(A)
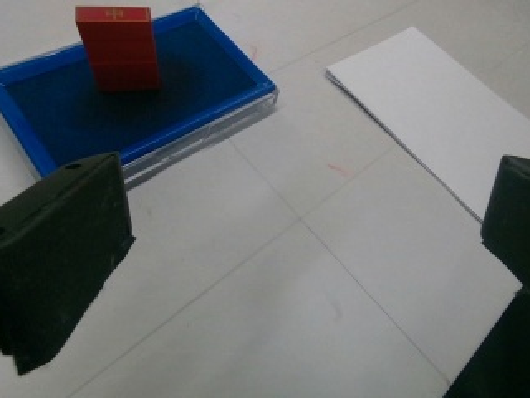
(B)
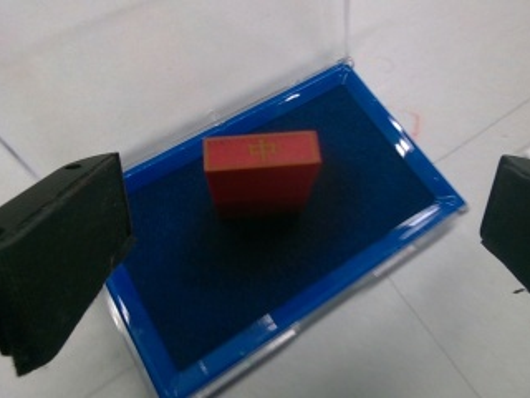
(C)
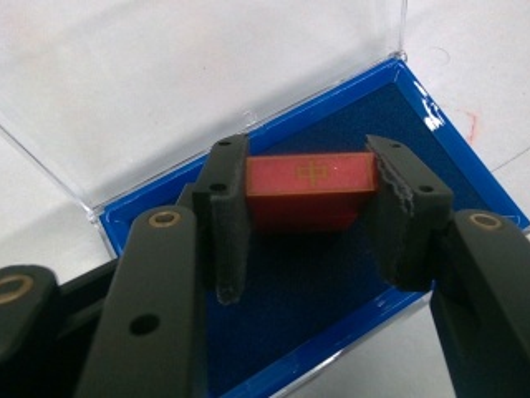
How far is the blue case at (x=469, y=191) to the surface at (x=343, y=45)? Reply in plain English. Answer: Straight-line distance, the blue case at (x=469, y=191) to the surface at (x=343, y=45): 8.8 cm.
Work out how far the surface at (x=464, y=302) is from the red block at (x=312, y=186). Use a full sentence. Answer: The 3D distance between the surface at (x=464, y=302) and the red block at (x=312, y=186) comes to 4.5 cm.
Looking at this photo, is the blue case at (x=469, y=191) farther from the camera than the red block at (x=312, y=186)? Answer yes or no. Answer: yes
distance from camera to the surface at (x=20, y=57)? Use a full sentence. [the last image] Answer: The picture puts the surface at (x=20, y=57) at a depth of 16.9 cm.
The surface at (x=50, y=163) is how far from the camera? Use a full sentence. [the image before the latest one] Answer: The camera's distance to the surface at (x=50, y=163) comes out to 16.1 cm.
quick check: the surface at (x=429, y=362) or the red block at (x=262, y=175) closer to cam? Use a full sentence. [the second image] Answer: The surface at (x=429, y=362) and the red block at (x=262, y=175) differ in depth, and the closer of them is the red block at (x=262, y=175).
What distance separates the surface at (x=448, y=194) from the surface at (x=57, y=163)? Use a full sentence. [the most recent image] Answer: Measured point to point, the surface at (x=448, y=194) and the surface at (x=57, y=163) are 14.9 cm apart.
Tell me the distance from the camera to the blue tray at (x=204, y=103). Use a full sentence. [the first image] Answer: The camera is separated from the blue tray at (x=204, y=103) by 20.4 cm.
